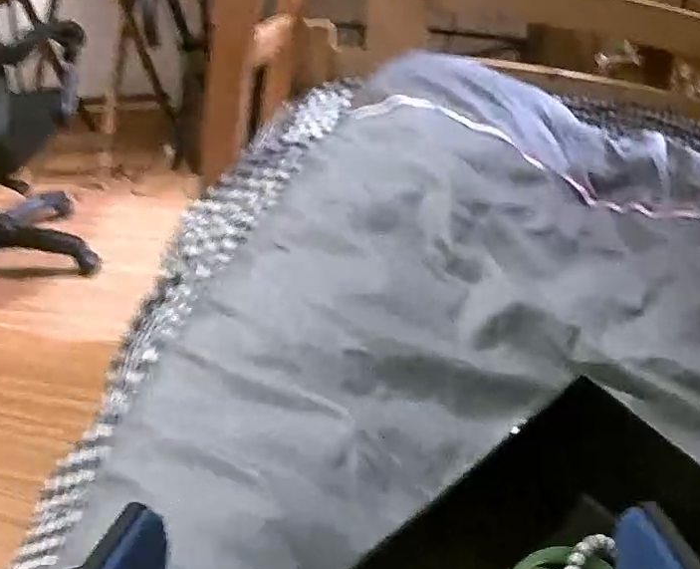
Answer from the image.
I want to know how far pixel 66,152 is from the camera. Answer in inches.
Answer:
About 82.5 in
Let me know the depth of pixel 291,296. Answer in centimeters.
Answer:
About 34.7 cm
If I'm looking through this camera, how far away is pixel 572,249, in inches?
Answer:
About 18.8 in
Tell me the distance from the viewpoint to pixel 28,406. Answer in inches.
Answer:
About 42.4 in
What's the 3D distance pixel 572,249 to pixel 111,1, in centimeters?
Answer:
About 210.5 cm
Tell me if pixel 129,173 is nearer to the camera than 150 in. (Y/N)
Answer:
Y
